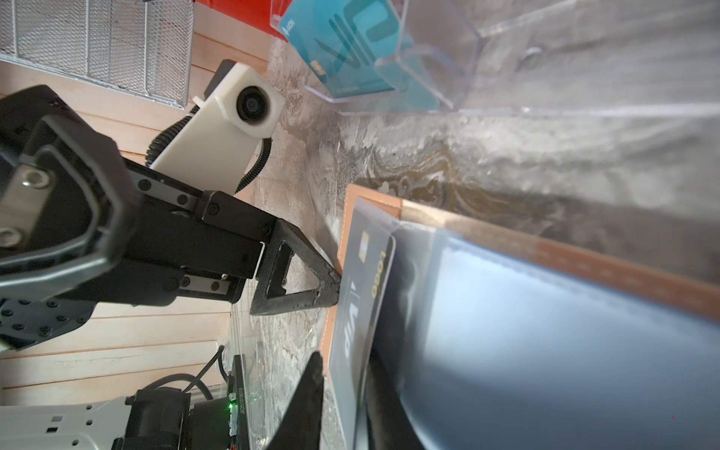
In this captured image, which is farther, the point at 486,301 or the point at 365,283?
the point at 365,283

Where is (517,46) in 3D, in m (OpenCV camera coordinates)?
(0.048, -0.046, 0.070)

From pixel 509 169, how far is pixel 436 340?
5.0cm

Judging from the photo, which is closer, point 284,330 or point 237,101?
point 237,101

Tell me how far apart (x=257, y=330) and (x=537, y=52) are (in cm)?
37.3

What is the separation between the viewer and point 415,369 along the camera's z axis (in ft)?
0.260

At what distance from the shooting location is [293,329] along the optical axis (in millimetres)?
216

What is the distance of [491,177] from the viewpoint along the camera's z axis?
73 millimetres

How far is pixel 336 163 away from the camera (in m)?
0.171

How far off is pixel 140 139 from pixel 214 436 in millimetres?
502

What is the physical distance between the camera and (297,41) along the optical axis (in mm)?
129

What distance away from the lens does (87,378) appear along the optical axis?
1.814 feet

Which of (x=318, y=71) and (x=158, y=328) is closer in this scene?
(x=318, y=71)

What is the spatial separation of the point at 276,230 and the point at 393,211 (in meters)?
0.102

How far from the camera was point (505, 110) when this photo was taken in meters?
0.071

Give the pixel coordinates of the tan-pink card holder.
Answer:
(584, 265)

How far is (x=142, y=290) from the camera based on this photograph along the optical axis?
0.435 ft

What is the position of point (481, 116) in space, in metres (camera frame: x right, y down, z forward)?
(0.042, -0.030, 0.078)
